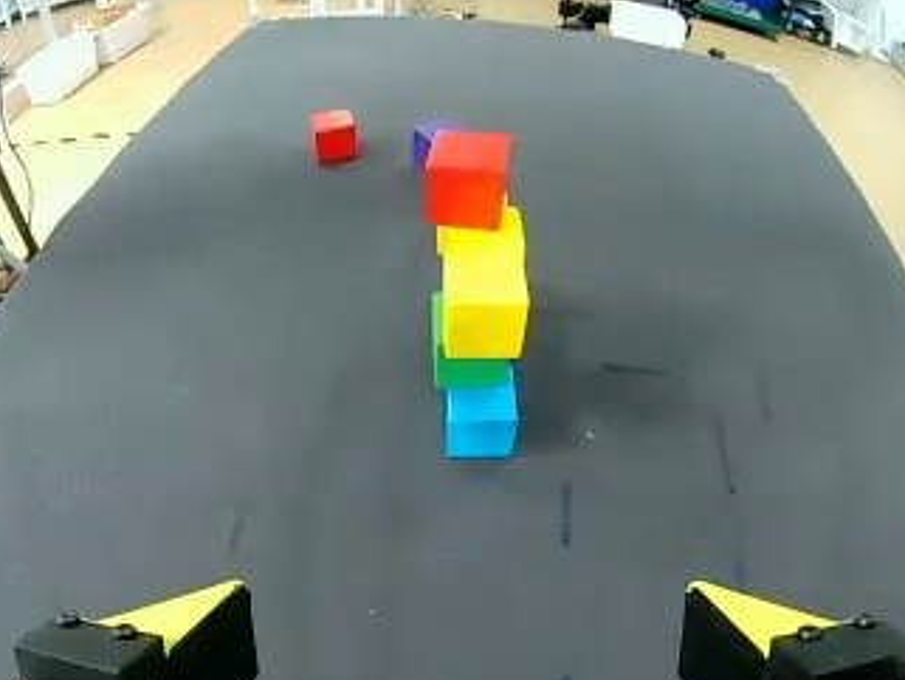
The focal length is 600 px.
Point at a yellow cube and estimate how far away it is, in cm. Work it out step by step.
Pixel: (486, 283)
Opposite edges: (486, 252), (486, 356)
Apparent size = 356 - 252 = 104 px
Actual size: about 4.0 cm
Depth = focal length * actual size / apparent size = 600 * 4.0 / 104 = 23.1 cm
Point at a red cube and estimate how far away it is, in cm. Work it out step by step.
Pixel: (466, 165)
Opposite edges: (426, 177), (505, 181)
Apparent size = sqrt((505 - 426)^2 + (181 - 177)^2) = 79 px
Actual size: about 3.0 cm
Depth = focal length * actual size / apparent size = 600 * 3.0 / 79 = 22.8 cm
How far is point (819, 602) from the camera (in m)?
0.234
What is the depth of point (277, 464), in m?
0.264
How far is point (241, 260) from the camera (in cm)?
34.6
